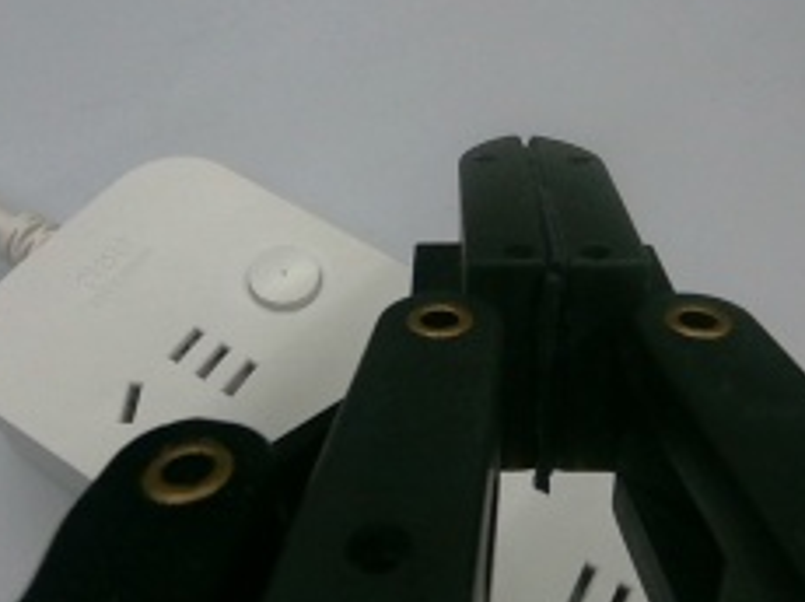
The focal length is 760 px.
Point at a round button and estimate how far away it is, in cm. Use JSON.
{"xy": [285, 278], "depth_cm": 15.4}
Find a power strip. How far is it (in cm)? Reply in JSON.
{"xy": [190, 309], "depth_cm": 14.9}
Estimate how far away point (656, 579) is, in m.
0.07
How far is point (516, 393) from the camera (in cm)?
8.6
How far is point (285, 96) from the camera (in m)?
0.23
